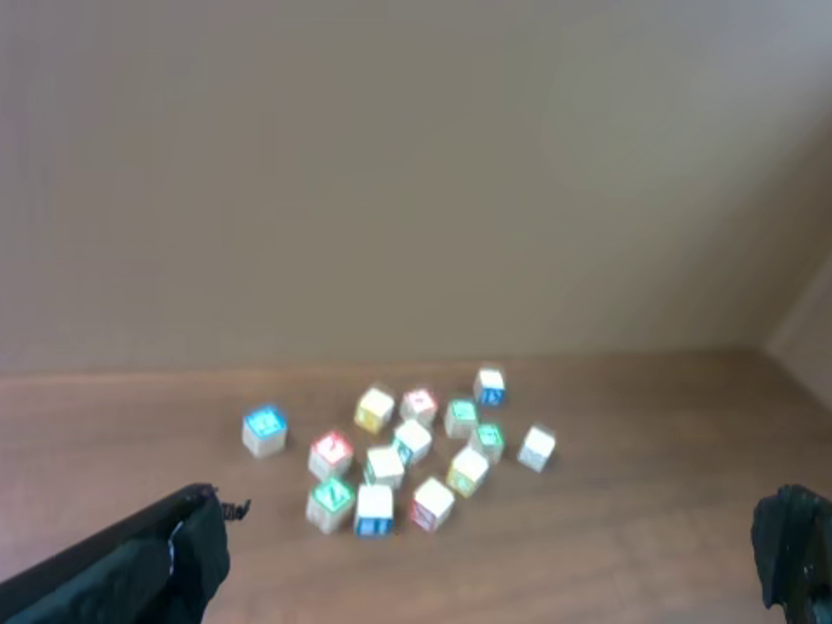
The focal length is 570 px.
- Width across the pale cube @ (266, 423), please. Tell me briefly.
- For the pale cube @ (266, 423), the width is 0.039 m.
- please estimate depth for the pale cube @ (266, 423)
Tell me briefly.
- The pale cube @ (266, 423) is at a depth of 0.539 m.
